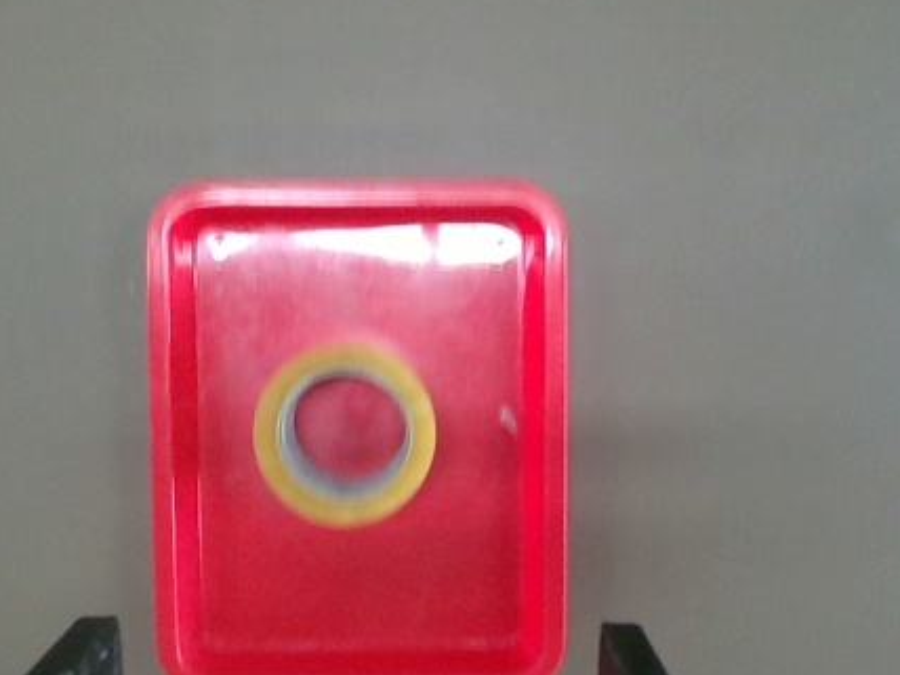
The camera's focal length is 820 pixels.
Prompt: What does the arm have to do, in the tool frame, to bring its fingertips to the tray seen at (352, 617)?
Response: Go 33 mm to the left, 169 mm down and 373 mm forward.

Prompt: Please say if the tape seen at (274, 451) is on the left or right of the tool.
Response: The tape seen at (274, 451)? left.

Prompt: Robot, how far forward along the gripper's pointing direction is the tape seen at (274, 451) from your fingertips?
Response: Estimated 333 mm.

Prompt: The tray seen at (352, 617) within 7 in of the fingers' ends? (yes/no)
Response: No.

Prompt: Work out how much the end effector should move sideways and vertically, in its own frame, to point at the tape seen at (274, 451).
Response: The alignment correction needed for the tape seen at (274, 451) in the gripper's frame is 76 mm to the left and 43 mm down.

